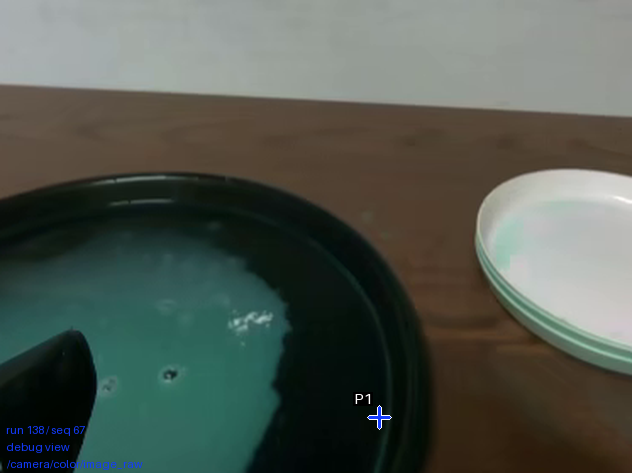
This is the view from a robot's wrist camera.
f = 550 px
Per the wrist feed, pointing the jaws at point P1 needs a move down.
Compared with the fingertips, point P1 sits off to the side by 10 mm to the right.
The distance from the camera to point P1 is 271 mm.
